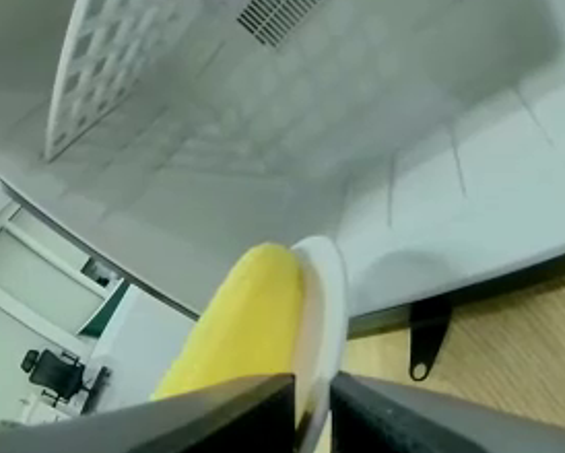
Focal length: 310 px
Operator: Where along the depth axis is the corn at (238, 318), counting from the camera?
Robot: Depth: 142 mm.
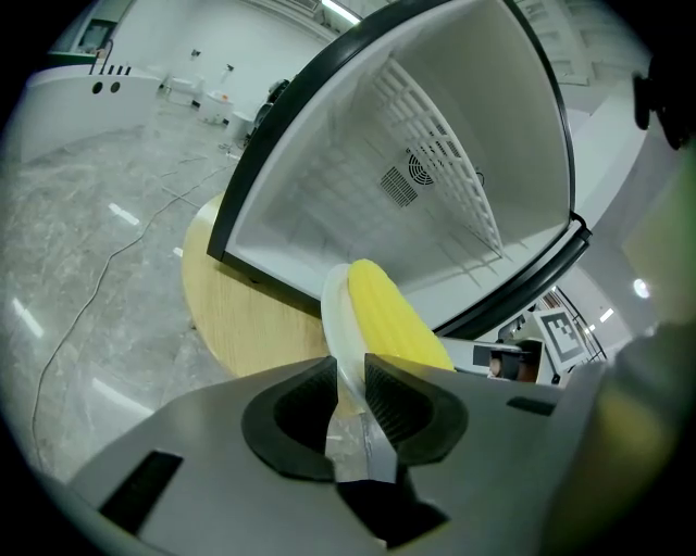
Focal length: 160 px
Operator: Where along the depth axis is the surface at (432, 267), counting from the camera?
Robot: Depth: 382 mm.
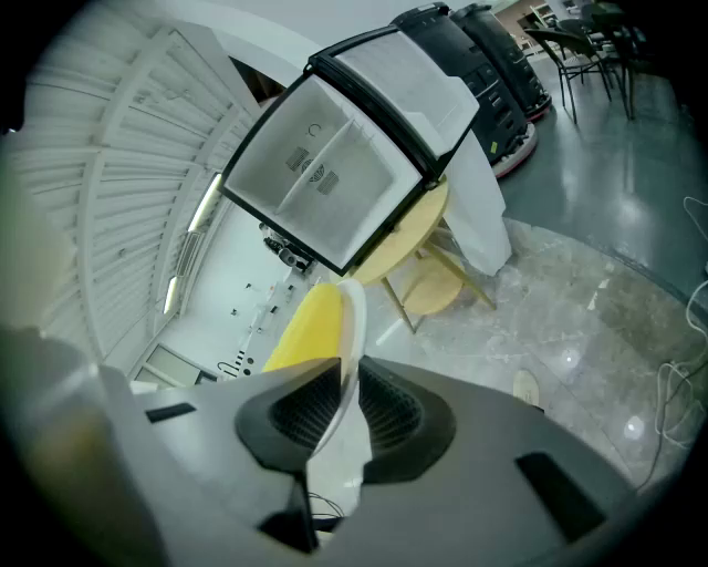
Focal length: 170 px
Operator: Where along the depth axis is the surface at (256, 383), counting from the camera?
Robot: Depth: 64 mm.
